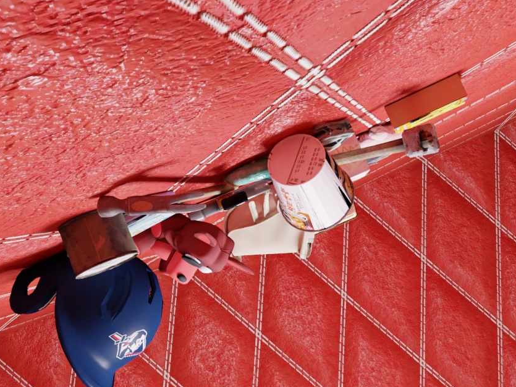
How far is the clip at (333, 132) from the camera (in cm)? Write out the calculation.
Edge pixels: (312, 134), (351, 127)
Physical size parallel to the image plane ≈ 6.2 cm
Apparent size = √((351 - 312)² + (134 - 127)²) = 40 px
Focal length ≈ 570 px
Distance = focal length × physical size / apparent size = 570 × 6.2 / 40 = 88.3 cm
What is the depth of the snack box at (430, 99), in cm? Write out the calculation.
Edge pixels: (390, 120), (463, 87)
Physical size parallel to the image plane ≈ 13.5 cm
Apparent size = √((463 - 390)² + (120 - 87)²) = 80 px
Distance = focal length × physical size / apparent size = 570 × 13.5 / 80 = 96.2 cm
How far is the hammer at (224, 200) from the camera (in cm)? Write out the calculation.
Edge pixels: (189, 217), (271, 183)
Physical size parallel to the image plane ≈ 15.6 cm
Apparent size = √((271 - 189)² + (217 - 183)²) = 89 px
Distance = focal length × physical size / apparent size = 570 × 15.6 / 89 = 99.9 cm
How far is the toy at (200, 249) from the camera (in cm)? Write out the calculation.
Edge pixels: (134, 237), (252, 273)
Physical size parallel to the image plane ≈ 21.9 cm
Apparent size = √((252 - 134)² + (273 - 237)²) = 123 px
Distance = focal length × physical size / apparent size = 570 × 21.9 / 123 = 101.5 cm
